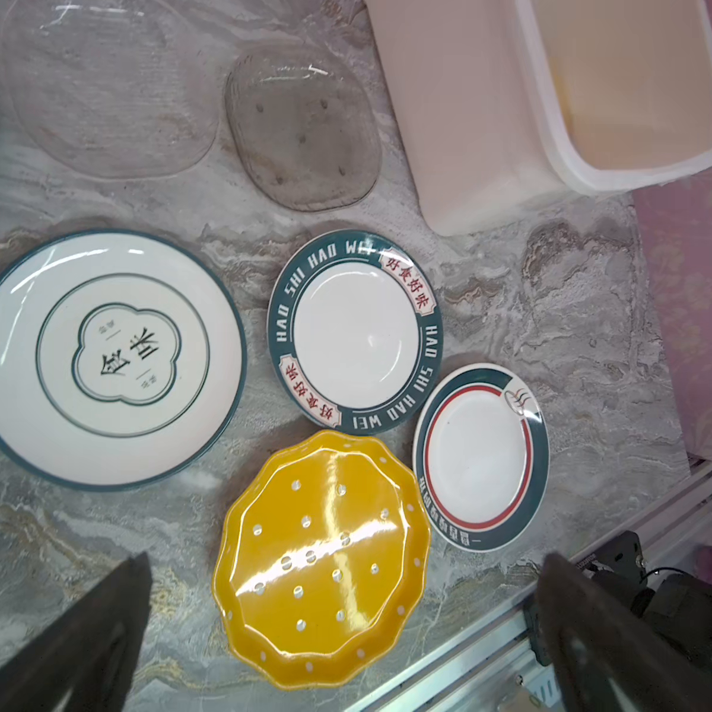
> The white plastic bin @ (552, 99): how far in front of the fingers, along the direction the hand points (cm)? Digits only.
23.5
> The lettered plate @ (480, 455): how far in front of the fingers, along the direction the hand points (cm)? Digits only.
27.8
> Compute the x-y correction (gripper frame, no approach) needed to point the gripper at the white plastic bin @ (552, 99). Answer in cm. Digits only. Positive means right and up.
+13.4, +10.7
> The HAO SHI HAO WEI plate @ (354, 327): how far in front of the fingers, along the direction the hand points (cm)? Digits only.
29.2
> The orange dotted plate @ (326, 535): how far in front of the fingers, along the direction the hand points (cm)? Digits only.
18.7
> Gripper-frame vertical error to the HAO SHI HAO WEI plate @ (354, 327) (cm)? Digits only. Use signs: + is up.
-6.8
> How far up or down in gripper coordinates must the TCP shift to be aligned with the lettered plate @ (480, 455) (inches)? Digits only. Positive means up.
-8.1
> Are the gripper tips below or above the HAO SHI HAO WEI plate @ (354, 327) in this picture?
below
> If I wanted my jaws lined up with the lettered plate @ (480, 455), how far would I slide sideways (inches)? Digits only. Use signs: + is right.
+5.9
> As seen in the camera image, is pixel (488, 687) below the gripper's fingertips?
yes
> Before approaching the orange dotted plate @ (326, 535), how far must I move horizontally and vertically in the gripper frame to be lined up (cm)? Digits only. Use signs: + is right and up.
-1.5, -21.2
